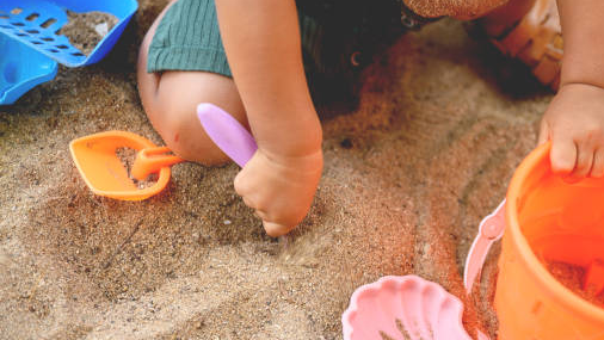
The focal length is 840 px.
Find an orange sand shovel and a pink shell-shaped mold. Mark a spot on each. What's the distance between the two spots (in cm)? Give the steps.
Orange sand shovel: pixel (151, 158), depth ≈ 64.4 cm
Pink shell-shaped mold: pixel (410, 334), depth ≈ 59.7 cm
Gap in the image plane ≈ 23.4 cm
Depth gap = 64.4 - 59.7 = 4.7 cm
Straight-line distance = √(gap in the image plane² + depth gap²) = √(23.4² + 4.7²) = 23.9 cm
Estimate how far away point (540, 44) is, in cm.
75.3
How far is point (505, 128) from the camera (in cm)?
74.4
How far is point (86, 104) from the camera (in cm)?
68.3
